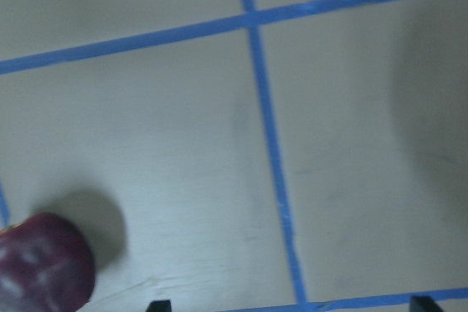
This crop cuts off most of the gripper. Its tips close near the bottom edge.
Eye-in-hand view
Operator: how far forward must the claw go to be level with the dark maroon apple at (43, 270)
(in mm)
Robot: Around 139 mm forward.
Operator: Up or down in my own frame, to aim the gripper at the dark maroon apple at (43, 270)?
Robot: Move down.
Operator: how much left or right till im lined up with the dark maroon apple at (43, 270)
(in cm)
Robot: Maybe 18.1 cm left.
